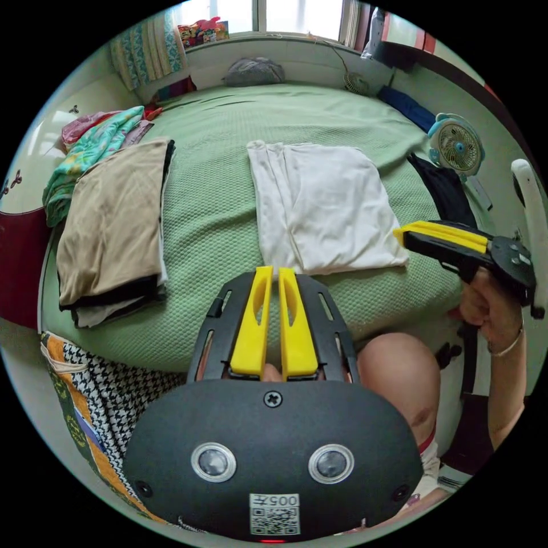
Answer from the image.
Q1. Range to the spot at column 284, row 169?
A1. About 23 centimetres.

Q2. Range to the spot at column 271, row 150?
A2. About 24 centimetres.

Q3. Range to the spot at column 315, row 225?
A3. About 21 centimetres.

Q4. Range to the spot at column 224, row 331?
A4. About 7 centimetres.

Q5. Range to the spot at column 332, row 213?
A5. About 21 centimetres.

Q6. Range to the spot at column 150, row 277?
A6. About 16 centimetres.

